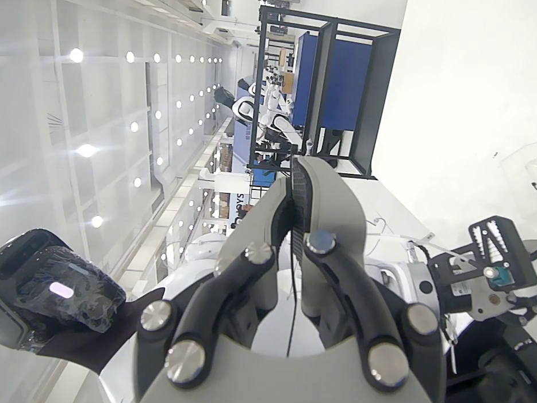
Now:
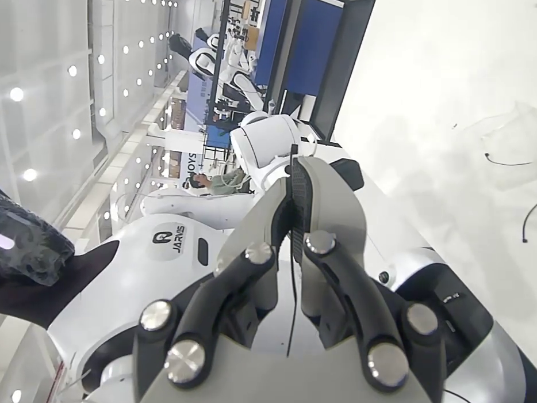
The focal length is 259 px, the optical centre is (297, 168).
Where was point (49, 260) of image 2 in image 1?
[102, 308]
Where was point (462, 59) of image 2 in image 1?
[494, 83]
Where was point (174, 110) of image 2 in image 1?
[222, 154]
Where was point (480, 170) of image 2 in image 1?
[529, 201]
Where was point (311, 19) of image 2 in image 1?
[342, 59]
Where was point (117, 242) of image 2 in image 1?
[162, 287]
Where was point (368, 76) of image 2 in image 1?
[398, 108]
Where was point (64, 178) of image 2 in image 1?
[130, 222]
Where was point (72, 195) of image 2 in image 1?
[136, 237]
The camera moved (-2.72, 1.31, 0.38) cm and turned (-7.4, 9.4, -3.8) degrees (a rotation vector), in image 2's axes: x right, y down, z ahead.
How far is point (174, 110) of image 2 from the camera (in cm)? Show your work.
In image 1: (222, 154)
Lens distortion: small
Without the rotation = (222, 154) rotated by (7.4, -9.4, 3.8) degrees = (174, 111)
Shift in y = 111 - 110 = 1 px, too small to triangulate
Depth ≈ 539.5 cm
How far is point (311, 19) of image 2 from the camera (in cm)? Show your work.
In image 1: (342, 59)
Lens distortion: small
Without the rotation = (342, 59) rotated by (7.4, -9.4, 3.8) degrees = (309, 22)
Shift in y = 22 - 19 = 3 px, too small to triangulate
Depth ≈ 164.1 cm
